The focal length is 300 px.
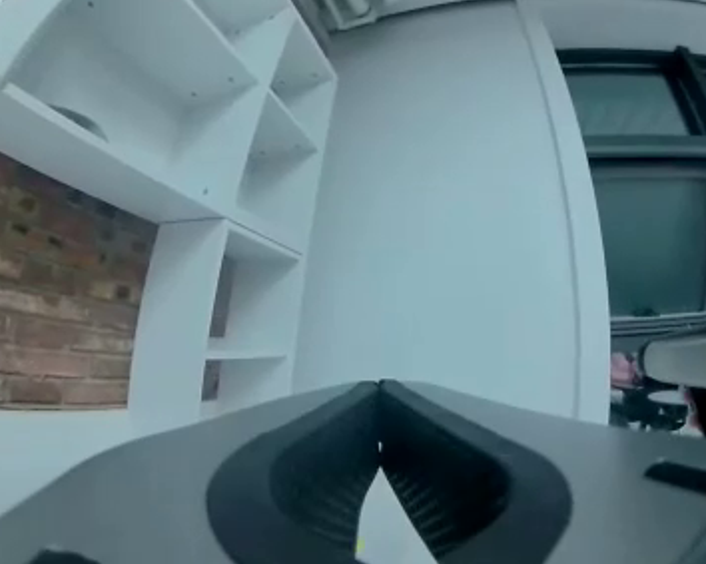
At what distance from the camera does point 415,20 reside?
1.21 meters

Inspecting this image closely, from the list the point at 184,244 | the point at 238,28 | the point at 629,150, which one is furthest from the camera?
the point at 629,150

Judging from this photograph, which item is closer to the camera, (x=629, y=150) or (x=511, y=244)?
(x=511, y=244)

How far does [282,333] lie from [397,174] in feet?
2.31

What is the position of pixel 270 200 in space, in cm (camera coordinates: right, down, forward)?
(-24.6, -23.6, 85.1)

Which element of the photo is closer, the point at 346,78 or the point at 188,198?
the point at 188,198

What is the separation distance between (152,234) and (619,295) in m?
1.81

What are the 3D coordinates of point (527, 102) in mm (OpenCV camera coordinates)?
(675, -688, 926)

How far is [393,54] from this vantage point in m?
1.21

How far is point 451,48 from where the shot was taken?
1.09 metres

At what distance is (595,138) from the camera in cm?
103.5

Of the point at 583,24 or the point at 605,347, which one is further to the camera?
the point at 583,24

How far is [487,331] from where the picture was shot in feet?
2.81

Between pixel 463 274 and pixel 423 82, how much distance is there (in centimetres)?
86.7

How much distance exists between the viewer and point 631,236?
1095 millimetres

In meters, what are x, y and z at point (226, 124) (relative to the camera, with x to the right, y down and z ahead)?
(-0.285, -0.338, 0.584)

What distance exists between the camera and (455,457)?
2.71 inches

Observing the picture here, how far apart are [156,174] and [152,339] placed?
33.9cm

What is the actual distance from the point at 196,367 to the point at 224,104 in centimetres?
56.7

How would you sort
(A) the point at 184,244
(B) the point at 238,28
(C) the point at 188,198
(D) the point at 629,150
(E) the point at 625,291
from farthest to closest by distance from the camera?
(E) the point at 625,291 > (D) the point at 629,150 > (B) the point at 238,28 > (A) the point at 184,244 > (C) the point at 188,198

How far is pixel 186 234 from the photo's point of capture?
57.7 cm

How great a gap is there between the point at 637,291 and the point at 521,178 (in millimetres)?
892

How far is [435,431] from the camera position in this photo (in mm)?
76
